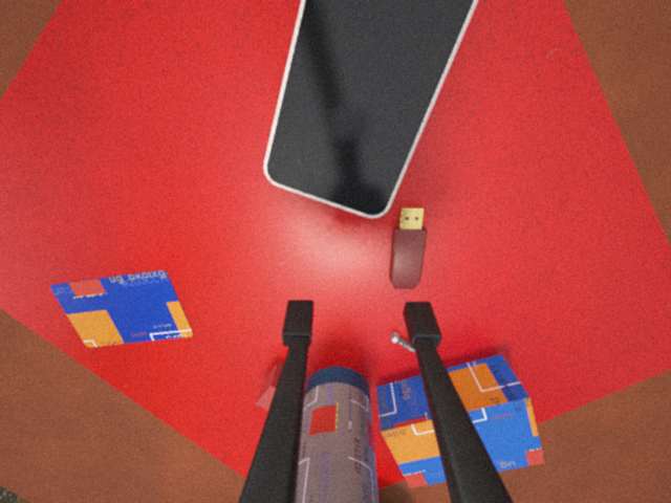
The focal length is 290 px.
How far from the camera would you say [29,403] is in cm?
24.7

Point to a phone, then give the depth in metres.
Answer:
(360,96), 0.136 metres

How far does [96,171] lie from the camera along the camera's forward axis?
16.4cm

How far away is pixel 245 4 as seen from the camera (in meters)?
0.131

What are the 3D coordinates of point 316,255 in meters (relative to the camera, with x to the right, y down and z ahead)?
(-0.012, 0.002, 0.179)

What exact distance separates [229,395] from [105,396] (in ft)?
0.348

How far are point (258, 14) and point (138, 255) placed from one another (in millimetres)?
153

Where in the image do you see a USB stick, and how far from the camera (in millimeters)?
(408, 248), 166 millimeters

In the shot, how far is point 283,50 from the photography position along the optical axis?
13.7 cm

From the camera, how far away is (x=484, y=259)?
174mm

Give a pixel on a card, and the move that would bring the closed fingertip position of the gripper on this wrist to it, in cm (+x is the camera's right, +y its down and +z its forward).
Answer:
[124,308], offset (-15.6, 1.9, 9.3)

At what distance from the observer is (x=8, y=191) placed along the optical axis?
0.171m

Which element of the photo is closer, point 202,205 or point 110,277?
point 202,205

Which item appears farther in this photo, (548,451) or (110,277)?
(548,451)

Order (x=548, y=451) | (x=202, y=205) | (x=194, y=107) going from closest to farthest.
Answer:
(x=194, y=107), (x=202, y=205), (x=548, y=451)

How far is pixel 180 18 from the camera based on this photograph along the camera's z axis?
0.440 ft

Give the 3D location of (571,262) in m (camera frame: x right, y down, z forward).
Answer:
(0.142, 0.007, 0.173)

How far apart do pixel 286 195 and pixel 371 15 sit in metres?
0.092

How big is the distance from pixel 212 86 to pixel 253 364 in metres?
0.182

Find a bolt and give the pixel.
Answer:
[401, 341]

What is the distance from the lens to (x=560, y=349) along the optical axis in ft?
0.650

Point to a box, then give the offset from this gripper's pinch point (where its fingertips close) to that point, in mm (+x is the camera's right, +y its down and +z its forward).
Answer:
(486, 408), offset (82, 74, 66)
